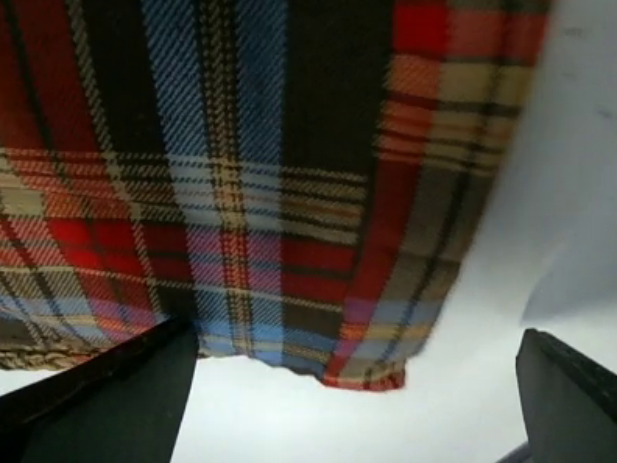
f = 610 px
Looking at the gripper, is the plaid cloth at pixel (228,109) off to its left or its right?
left
